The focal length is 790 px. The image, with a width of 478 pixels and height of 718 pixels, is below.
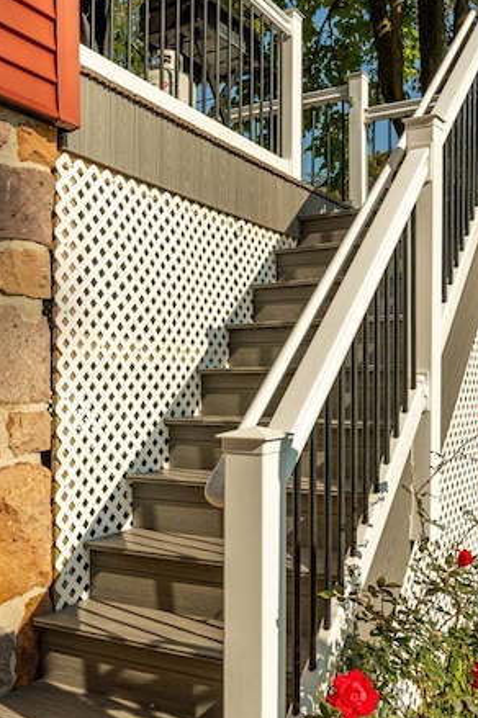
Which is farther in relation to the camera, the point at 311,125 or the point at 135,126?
the point at 311,125

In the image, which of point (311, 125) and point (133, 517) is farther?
point (311, 125)

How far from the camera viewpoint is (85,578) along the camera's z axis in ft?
10.3

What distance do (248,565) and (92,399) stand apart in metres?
1.62

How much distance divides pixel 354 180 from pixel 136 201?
2884mm

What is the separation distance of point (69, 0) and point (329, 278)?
148 cm

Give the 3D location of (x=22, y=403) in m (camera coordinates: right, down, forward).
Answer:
(-0.79, 0.16, 2.87)

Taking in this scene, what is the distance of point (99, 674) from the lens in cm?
274

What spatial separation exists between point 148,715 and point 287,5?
852 centimetres

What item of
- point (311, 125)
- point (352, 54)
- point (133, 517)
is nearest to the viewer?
point (133, 517)

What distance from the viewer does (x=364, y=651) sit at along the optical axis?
2.18 m

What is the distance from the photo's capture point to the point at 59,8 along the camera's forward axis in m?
2.99

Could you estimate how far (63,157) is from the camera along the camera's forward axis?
3.15m

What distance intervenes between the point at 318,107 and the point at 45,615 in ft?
16.9

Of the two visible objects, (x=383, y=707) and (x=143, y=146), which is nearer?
(x=383, y=707)

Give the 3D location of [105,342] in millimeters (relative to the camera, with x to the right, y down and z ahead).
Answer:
(-562, -67, 3339)

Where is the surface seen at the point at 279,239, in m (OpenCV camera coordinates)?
(0.24, -0.72, 4.82)

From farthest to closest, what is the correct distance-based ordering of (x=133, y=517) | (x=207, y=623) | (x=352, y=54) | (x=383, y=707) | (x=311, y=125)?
(x=352, y=54) > (x=311, y=125) > (x=133, y=517) > (x=207, y=623) > (x=383, y=707)

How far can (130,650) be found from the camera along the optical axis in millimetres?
2671

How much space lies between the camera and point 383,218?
2.63 metres

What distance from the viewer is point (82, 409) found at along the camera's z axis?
321 cm

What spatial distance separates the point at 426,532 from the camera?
293cm

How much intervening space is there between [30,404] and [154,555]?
733 mm
